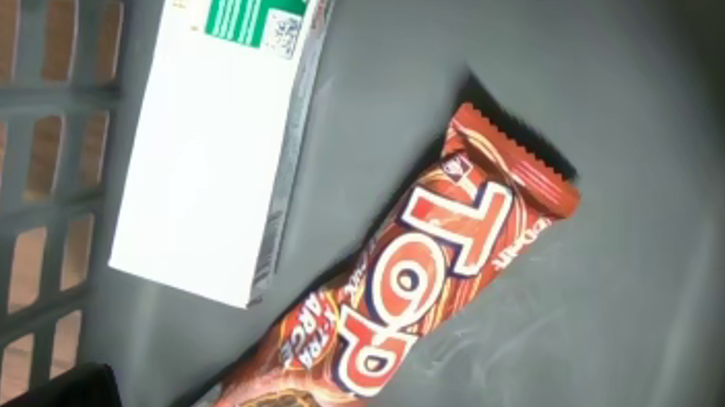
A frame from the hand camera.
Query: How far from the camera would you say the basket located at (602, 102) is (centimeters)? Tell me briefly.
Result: The z-distance from the camera to the basket located at (602, 102) is 23.1 centimeters.
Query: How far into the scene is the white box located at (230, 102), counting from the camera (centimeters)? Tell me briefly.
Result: The white box located at (230, 102) is at a depth of 22.6 centimeters.
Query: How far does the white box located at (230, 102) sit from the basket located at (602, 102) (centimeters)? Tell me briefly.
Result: The basket located at (602, 102) and the white box located at (230, 102) are 12.9 centimeters apart.
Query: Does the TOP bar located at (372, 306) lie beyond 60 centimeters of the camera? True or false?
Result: False.
